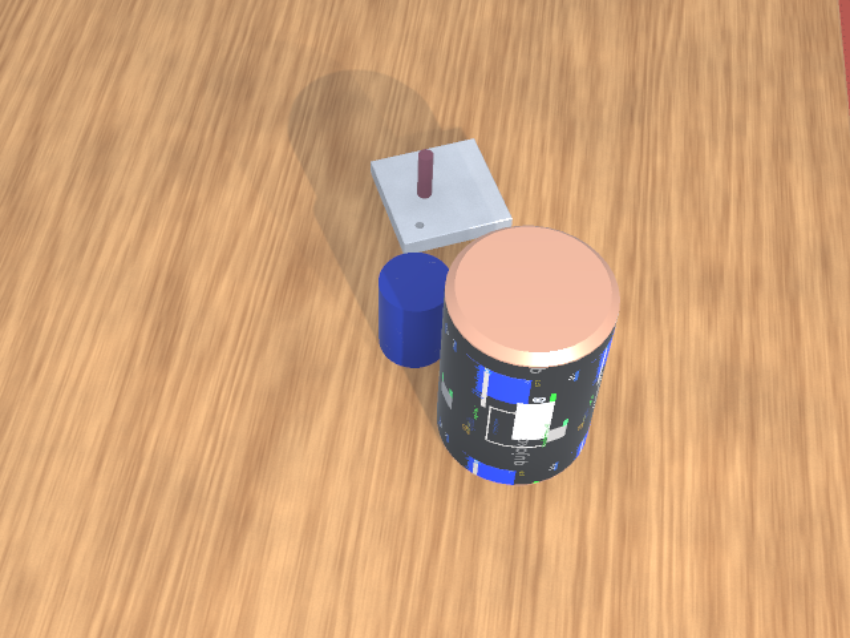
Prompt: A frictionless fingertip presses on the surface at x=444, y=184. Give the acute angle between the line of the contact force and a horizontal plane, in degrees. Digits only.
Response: 90

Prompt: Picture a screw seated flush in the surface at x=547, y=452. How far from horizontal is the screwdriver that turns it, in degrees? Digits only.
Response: 0

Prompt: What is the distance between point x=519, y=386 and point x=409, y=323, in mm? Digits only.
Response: 97

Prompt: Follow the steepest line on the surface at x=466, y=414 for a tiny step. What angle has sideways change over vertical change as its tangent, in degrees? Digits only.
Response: 0

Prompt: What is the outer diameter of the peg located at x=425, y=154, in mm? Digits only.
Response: 8

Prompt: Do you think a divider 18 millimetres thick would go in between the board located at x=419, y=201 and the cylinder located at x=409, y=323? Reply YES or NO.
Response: YES

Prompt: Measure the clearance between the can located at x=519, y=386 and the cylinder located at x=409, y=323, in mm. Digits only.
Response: 14

